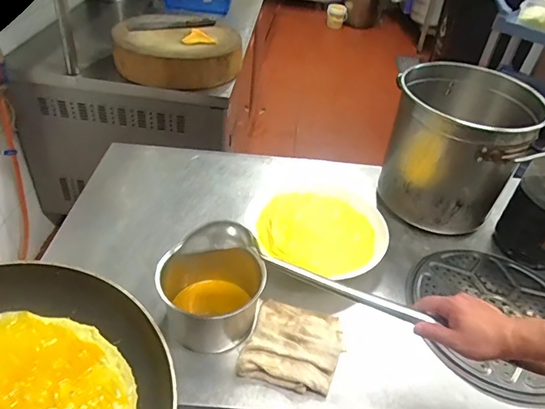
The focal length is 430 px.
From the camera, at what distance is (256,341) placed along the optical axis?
2.411ft

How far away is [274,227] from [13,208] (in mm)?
1312

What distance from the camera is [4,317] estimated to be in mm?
498

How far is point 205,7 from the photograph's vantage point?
7.620ft

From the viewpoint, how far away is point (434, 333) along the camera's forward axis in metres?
0.572

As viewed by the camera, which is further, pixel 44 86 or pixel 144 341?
pixel 44 86

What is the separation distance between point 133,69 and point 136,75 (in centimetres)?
2.2

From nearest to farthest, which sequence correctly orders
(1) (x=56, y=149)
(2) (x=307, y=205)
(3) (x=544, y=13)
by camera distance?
(2) (x=307, y=205) < (1) (x=56, y=149) < (3) (x=544, y=13)

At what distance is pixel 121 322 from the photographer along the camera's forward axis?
1.664ft

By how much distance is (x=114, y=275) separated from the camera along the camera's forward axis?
0.867 m

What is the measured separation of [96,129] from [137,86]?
26.1 cm

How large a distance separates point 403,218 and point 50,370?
2.592 ft

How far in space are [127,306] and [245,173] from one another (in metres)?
0.697

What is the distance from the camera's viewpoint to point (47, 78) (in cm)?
155.8

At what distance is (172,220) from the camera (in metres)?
1.014

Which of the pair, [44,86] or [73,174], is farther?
[73,174]

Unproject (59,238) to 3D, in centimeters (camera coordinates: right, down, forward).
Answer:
(-45.8, 7.3, 94.0)

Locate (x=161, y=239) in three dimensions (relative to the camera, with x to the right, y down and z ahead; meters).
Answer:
(-0.244, 0.077, 0.963)

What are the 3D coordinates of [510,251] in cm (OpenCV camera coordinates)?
(54.0, 10.5, 97.4)

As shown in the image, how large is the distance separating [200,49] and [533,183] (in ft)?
3.674

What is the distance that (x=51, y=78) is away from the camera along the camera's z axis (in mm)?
1561

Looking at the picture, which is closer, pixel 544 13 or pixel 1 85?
pixel 1 85

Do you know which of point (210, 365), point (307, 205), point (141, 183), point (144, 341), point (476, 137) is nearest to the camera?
point (144, 341)
